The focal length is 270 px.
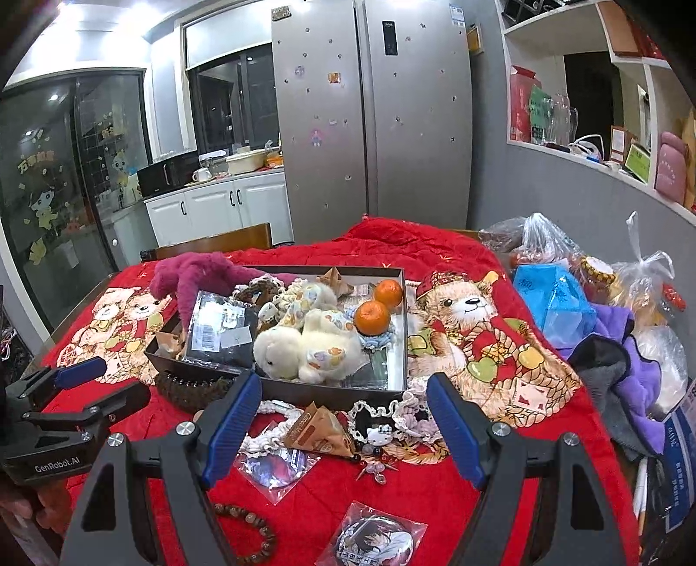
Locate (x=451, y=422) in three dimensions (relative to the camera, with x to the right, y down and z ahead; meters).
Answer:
(0.039, 0.043, 0.083)

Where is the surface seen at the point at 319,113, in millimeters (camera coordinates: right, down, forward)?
(-101, -823, 967)

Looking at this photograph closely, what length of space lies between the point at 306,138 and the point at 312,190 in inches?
10.21

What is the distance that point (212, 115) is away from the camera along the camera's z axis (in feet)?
5.498

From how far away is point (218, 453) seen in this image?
6.5 centimetres

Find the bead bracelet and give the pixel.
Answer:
[250,536]

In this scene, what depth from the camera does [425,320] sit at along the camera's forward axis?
0.333 metres

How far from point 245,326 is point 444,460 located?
0.770 ft

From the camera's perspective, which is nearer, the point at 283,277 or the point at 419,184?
the point at 283,277

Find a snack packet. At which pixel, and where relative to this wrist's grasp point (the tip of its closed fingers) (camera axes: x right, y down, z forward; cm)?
(322, 431), offset (-1.7, 6.5, 6.1)

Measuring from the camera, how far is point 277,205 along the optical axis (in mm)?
1643

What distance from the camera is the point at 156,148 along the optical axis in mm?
1624

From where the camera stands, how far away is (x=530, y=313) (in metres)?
0.297

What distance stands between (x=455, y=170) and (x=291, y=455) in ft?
4.176

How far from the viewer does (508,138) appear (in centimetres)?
74.9

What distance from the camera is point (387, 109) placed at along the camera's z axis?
93.3 centimetres

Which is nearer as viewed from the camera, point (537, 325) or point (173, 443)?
point (173, 443)

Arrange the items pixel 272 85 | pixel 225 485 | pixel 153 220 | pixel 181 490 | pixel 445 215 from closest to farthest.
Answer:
pixel 181 490, pixel 225 485, pixel 445 215, pixel 272 85, pixel 153 220

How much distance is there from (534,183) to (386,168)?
0.657 metres
